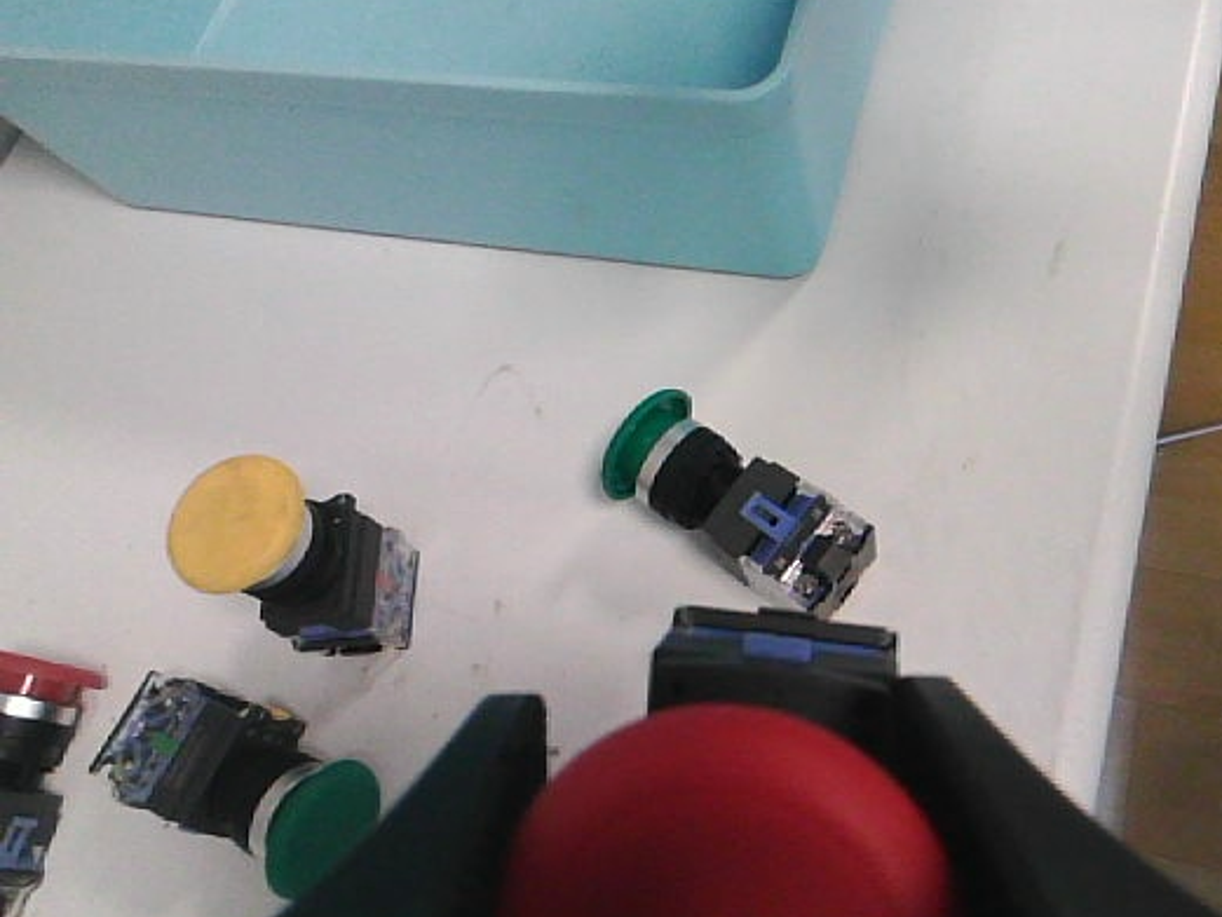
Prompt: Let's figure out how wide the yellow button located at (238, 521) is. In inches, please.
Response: Probably around 1.4 inches.

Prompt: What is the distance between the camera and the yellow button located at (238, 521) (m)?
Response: Its depth is about 0.300 meters.

